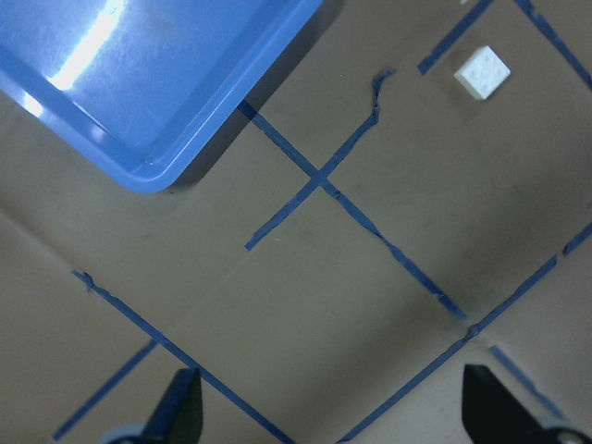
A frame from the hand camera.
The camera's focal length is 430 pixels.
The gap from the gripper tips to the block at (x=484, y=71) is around 325mm.
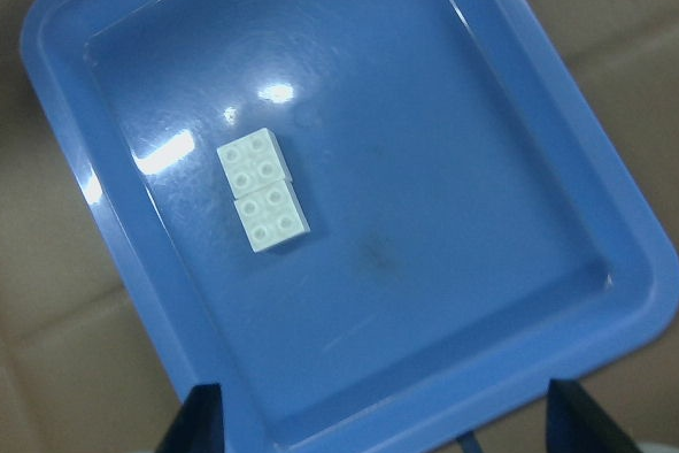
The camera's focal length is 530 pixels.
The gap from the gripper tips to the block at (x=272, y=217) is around 156mm.
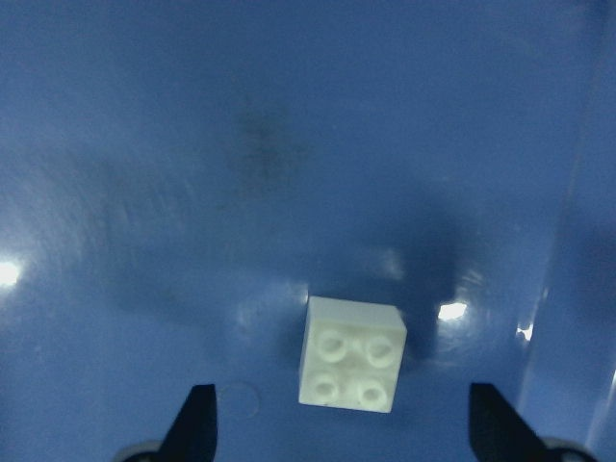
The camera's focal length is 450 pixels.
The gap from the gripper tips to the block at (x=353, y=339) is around 19mm.
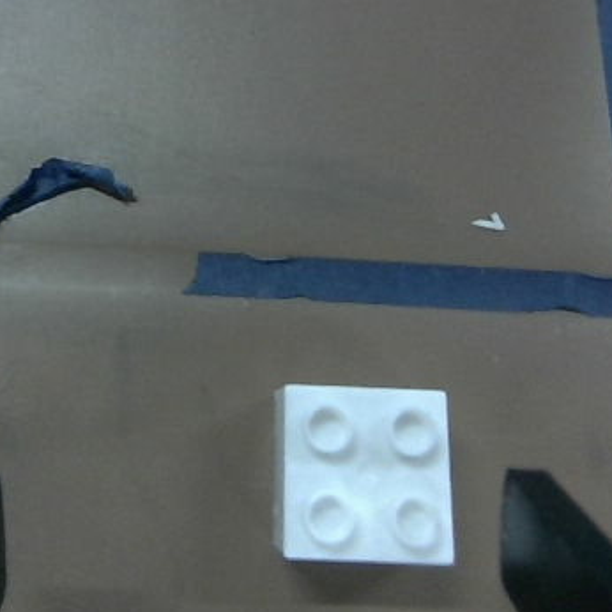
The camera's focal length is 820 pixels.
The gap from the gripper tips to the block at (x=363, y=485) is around 22mm.
